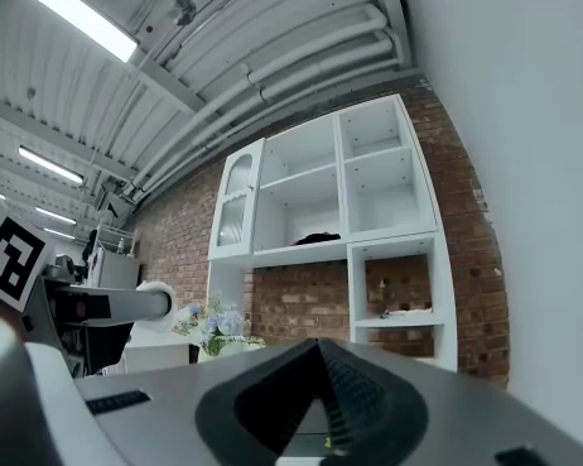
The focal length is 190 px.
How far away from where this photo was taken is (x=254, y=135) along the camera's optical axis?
1.671 metres

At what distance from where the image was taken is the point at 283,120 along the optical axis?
1521mm

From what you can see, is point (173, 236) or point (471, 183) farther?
point (173, 236)

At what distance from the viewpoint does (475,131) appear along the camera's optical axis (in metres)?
0.550

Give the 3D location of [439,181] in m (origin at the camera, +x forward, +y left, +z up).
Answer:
(0.728, -0.687, 0.257)

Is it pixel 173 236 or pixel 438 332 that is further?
pixel 173 236

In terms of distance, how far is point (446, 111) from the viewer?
78.8 cm

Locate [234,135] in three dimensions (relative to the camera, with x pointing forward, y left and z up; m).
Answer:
(1.778, 0.579, 0.956)

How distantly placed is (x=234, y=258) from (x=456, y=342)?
87.9 centimetres

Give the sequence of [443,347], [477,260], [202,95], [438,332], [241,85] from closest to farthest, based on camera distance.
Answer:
[443,347] < [438,332] < [477,260] < [241,85] < [202,95]

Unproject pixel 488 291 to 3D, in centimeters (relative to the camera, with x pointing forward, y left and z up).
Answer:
(49.3, -76.5, -22.0)

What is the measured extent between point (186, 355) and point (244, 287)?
0.730 meters

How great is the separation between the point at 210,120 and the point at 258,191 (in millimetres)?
1447

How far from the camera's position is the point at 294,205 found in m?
1.017

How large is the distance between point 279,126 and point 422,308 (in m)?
1.617

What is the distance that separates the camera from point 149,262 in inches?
86.02

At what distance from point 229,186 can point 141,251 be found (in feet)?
7.885

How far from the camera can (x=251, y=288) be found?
113.0 cm

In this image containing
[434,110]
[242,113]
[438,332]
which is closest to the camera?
[438,332]

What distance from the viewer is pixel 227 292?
0.979 m

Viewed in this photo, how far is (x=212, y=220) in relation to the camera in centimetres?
157.7

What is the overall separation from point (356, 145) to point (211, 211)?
128.0 centimetres

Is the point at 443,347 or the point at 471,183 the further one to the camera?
the point at 471,183
